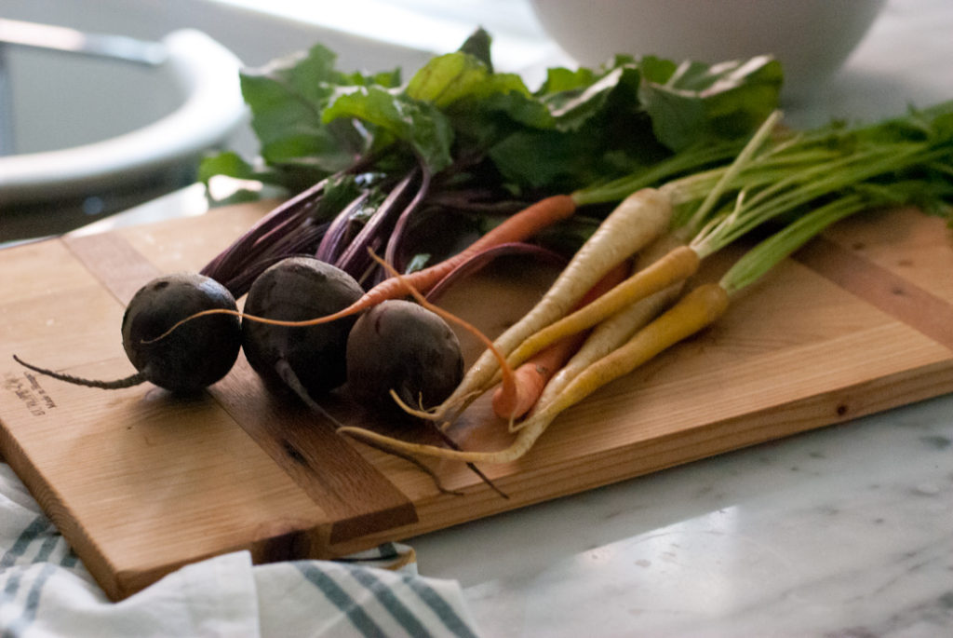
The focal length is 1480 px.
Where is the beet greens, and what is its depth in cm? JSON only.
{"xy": [463, 149], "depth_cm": 78.2}
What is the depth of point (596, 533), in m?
0.584
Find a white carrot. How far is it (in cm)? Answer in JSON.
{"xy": [572, 282], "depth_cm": 67.9}
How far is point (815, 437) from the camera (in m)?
0.636
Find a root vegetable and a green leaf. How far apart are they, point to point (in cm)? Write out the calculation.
Root vegetable: at (181, 347), depth: about 60.9 cm
Green leaf: at (707, 98), depth: about 81.5 cm
Offset across the image: about 28.2 cm
Depth offset = 81.5 - 60.9 = 20.6 cm
Distance = sqrt(offset across the image^2 + depth offset^2) = sqrt(28.2^2 + 20.6^2) = 34.9 cm
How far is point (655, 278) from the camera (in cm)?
67.5
